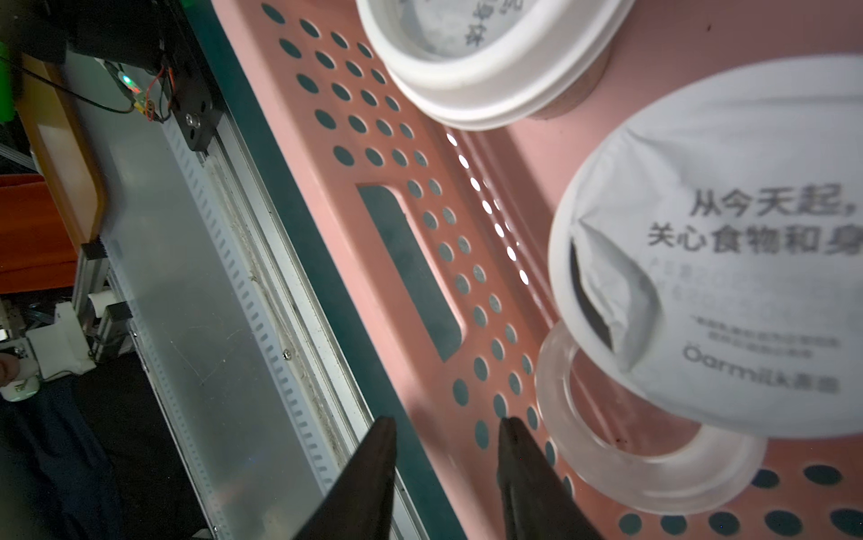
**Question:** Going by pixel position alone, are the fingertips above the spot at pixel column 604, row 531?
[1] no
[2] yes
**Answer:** 2

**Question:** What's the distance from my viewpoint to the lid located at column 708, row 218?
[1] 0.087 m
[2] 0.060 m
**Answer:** 2

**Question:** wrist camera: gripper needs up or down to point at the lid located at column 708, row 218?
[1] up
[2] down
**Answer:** 1

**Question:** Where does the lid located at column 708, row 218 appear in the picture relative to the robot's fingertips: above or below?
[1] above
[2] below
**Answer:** 1

